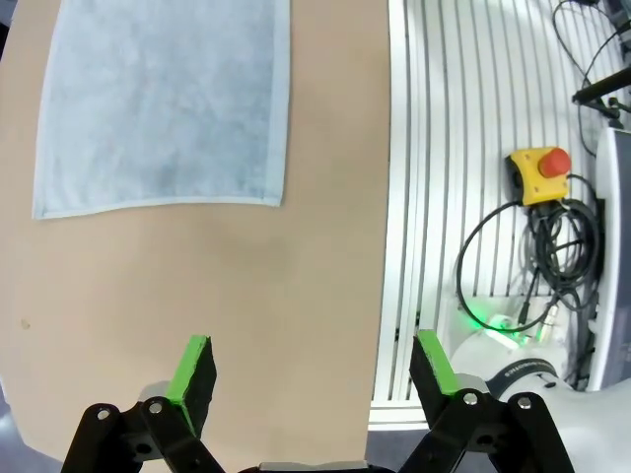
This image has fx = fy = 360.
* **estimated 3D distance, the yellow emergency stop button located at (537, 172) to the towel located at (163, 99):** 50 centimeters
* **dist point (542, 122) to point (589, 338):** 39 centimeters
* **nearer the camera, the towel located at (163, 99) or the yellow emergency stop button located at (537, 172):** the towel
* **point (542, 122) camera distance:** 48 centimeters
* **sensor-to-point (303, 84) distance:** 36 centimeters
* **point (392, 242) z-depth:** 50 centimeters
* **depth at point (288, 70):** 36 centimeters
